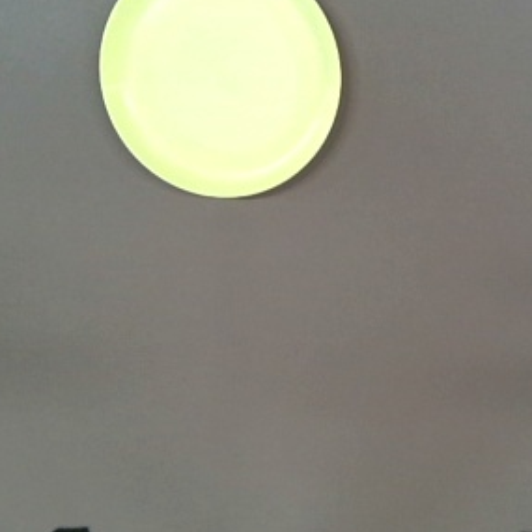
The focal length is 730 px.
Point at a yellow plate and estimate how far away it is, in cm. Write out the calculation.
Pixel: (217, 51)
Edge pixels: (99, 72), (340, 72)
Apparent size = 340 − 99 = 241 px
True size ≈ 18.7 cm
Depth = focal length × true size / apparent size = 730 × 18.7 / 241 = 56.6 cm
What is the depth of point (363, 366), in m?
0.64
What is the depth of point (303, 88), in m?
0.57
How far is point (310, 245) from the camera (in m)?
0.61
